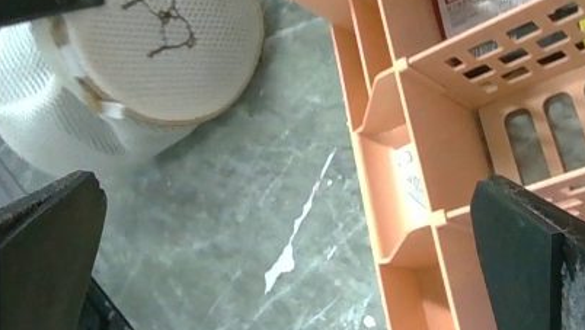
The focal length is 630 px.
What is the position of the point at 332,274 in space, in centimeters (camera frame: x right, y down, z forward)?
(2.7, 7.1, 42.3)

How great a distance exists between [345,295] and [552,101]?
6.92 inches

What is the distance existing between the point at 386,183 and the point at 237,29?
18.3 centimetres

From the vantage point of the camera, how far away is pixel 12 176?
2.424ft

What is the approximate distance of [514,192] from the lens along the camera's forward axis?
12.3cm

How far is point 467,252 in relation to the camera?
0.289 meters

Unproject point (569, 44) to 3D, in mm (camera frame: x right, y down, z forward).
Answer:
(140, -61, 309)

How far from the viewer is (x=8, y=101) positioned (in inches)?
18.90

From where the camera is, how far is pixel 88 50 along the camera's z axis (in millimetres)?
413

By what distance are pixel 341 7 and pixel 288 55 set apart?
0.346ft

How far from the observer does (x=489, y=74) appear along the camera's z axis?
0.332 meters

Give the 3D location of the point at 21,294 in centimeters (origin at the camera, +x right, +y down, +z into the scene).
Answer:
(-4.6, 2.2, 11.0)

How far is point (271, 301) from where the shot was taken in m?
0.452

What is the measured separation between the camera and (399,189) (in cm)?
37.0

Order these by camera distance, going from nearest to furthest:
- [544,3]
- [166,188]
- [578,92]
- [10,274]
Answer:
[10,274], [544,3], [578,92], [166,188]

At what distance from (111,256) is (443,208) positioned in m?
0.376

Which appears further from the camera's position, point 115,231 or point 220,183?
point 115,231

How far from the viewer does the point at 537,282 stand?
0.353 ft

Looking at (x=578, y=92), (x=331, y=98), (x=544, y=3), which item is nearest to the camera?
(x=544, y=3)

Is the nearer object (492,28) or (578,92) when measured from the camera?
(492,28)

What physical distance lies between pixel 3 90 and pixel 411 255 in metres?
0.334

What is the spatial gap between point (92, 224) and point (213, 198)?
368 mm

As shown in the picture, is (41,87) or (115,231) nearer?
(41,87)
